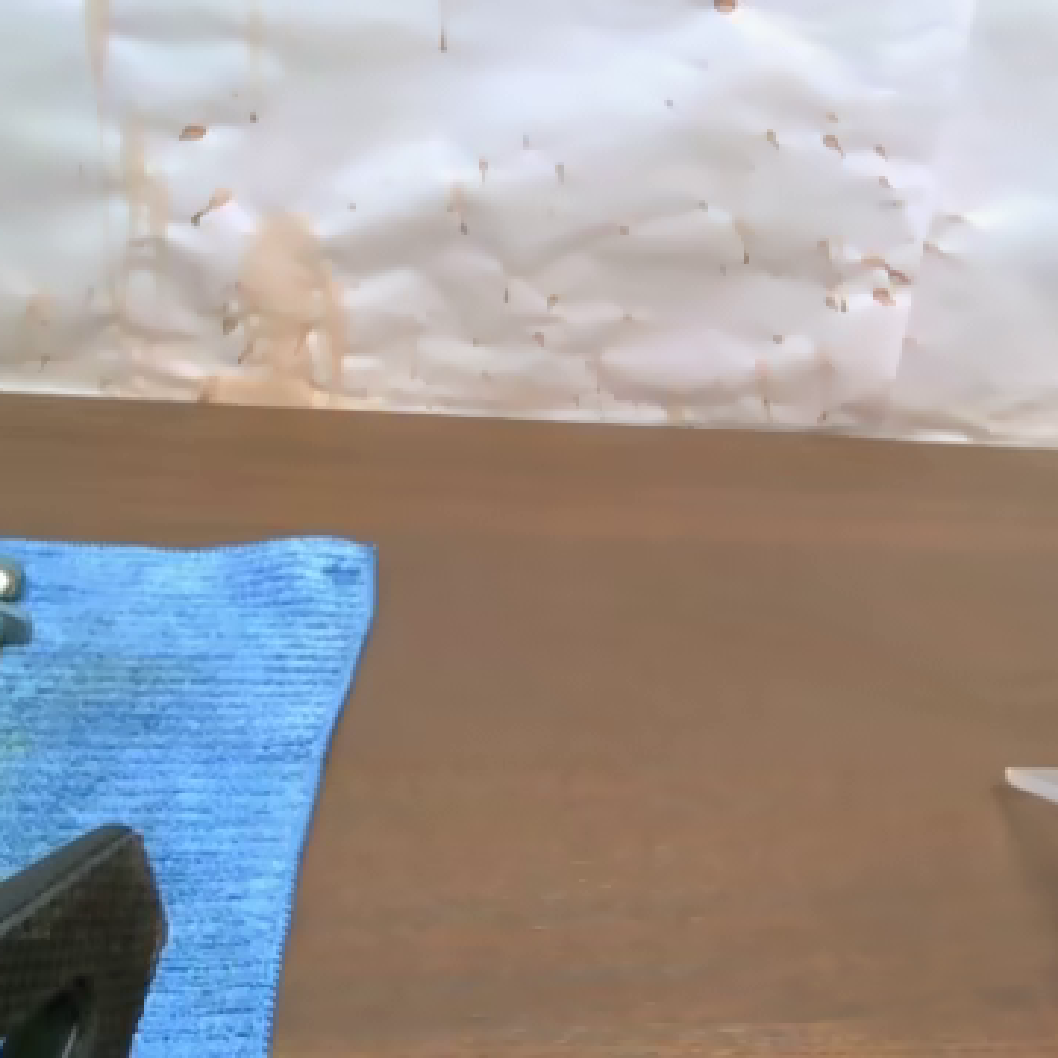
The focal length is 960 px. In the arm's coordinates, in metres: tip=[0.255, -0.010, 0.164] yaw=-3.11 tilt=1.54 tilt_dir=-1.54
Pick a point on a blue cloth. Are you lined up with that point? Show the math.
Blue cloth: pixel (148, 721)
Going straight down, the gripper lands: below the image
Offset right in the image ≈ -0.157 m
Offset up in the image ≈ 0.188 m
Image right, in the arm's axes = (cos(yaw), sin(yaw)) = (cos(-3.11), sin(-3.11)) = (-1.000, -0.032)
Image up, in the arm's axes = (-sin(yaw), cos(yaw)) = (0.032, -1.000)
Move = offset right × image right + offset up × image up = -0.157 × (-1.000, -0.032) + 0.188 × (0.032, -1.000) = (0.163, -0.183) m
Target = tip + move = (0.255, -0.010) + (0.163, -0.183) = (0.418, -0.193) m
Distance to move = √(0.163² + (-0.183)²) = 0.245 m
Lined up (within 0.02 m)? 0.245 ≥ 0.02, so no
